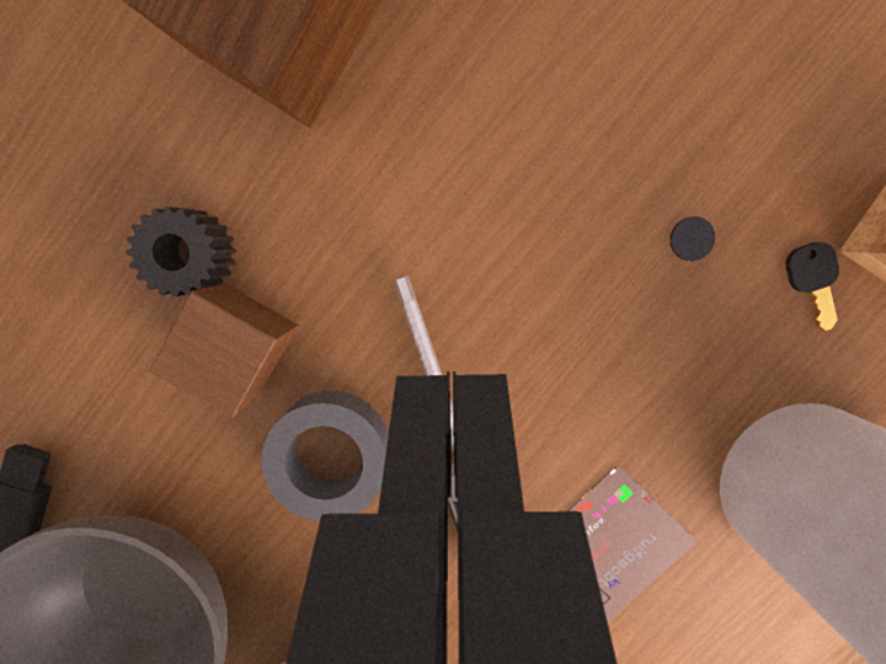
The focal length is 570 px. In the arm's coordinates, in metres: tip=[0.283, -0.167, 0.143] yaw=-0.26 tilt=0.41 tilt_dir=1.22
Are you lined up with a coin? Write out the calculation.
Coin: pixel (692, 239)
Spot straight below the gripper: (446, 348)
Gap right in the image ≈ 0.103 m
Gap up in the image ≈ 0.044 m
Image right, in the arm's axes = (cos(yaw), sin(yaw)) = (cos(-0.26), sin(-0.26)) = (0.966, -0.257)
Image up, in the arm's axes = (-sin(yaw), cos(yaw)) = (0.257, 0.966)
Move = gap right × image right + gap up × image up = 0.103 × (0.966, -0.257) + 0.044 × (0.257, 0.966) = (0.111, 0.016) m
New position = tip + move = (0.283, -0.167) + (0.111, 0.016) = (0.394, -0.151) m
Distance to move = √(0.111² + 0.016²) = 0.112 m
Lined up (within 0.02 m)? 0.112 ≥ 0.02, so no
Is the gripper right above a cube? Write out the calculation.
Cube: pixel (223, 347)
Spot straight below the gripper: (446, 348)
Gap right in the image ≈ -0.082 m
Gap up in the image ≈ 0.010 m
Image right, in the arm's axes = (cos(yaw), sin(yaw)) = (cos(-0.26), sin(-0.26)) = (0.966, -0.257)
Image up, in the arm's axes = (-sin(yaw), cos(yaw)) = (0.257, 0.966)
Move = gap right × image right + gap up × image up = -0.082 × (0.966, -0.257) + 0.010 × (0.257, 0.966) = (-0.077, 0.031) m
New position = tip + move = (0.283, -0.167) + (-0.077, 0.031) = (0.206, -0.136) m
Distance to move = √((-0.077)² + 0.031²) = 0.083 m
Lined up (within 0.02 m)? 0.083 ≥ 0.02, so no
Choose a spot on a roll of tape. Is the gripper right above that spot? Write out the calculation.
Roll of tape: pixel (314, 488)
Spot straight below the gripper: (446, 348)
Gap right in the image ≈ -0.058 m
Gap up in the image ≈ -0.057 m
Image right, in the arm's axes = (cos(yaw), sin(yaw)) = (cos(-0.26), sin(-0.26)) = (0.966, -0.257)
Image up, in the arm's axes = (-sin(yaw), cos(yaw)) = (0.257, 0.966)
Move = gap right × image right + gap up × image up = -0.058 × (0.966, -0.257) + (-0.057) × (0.257, 0.966) = (-0.071, -0.040) m
New position = tip + move = (0.283, -0.167) + (-0.071, -0.040) = (0.212, -0.207) m
Distance to move = √((-0.071)² + (-0.040)²) = 0.081 m
Lined up (within 0.02 m)? 0.081 ≥ 0.02, so no
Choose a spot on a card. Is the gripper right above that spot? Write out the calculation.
Card: pixel (628, 537)
Spot straight below the gripper: (446, 348)
Gap right in the image ≈ 0.081 m
Gap up in the image ≈ -0.091 m
Image right, in the arm's axes = (cos(yaw), sin(yaw)) = (cos(-0.26), sin(-0.26)) = (0.966, -0.257)
Image up, in the arm's axes = (-sin(yaw), cos(yaw)) = (0.257, 0.966)
Move = gap right × image right + gap up × image up = 0.081 × (0.966, -0.257) + (-0.091) × (0.257, 0.966) = (0.055, -0.109) m
New position = tip + move = (0.283, -0.167) + (0.055, -0.109) = (0.338, -0.276) m
Distance to move = √(0.055² + (-0.109)²) = 0.122 m
Lined up (within 0.02 m)? 0.122 ≥ 0.02, so no
